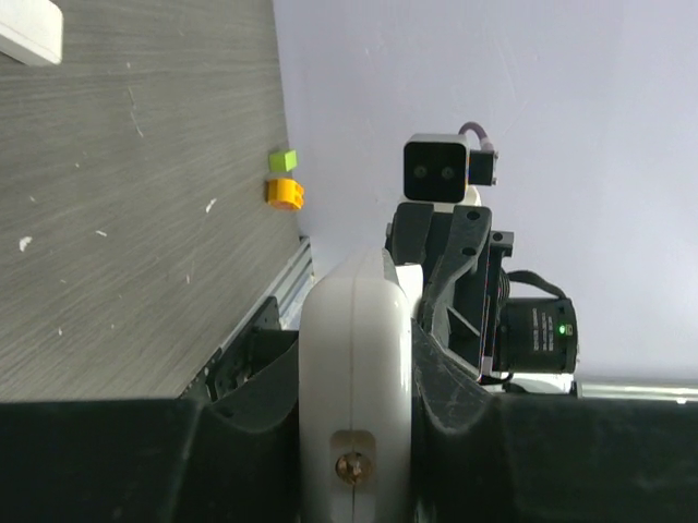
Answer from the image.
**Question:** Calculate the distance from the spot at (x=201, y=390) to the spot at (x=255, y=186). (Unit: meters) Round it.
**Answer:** Roughly 0.27 meters

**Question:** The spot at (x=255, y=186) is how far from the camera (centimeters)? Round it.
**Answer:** Roughly 63 centimeters

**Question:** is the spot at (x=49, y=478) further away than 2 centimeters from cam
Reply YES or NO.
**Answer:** YES

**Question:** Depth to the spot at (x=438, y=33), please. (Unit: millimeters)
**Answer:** Roughly 685 millimeters

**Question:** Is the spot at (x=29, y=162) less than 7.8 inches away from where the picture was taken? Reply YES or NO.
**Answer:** NO

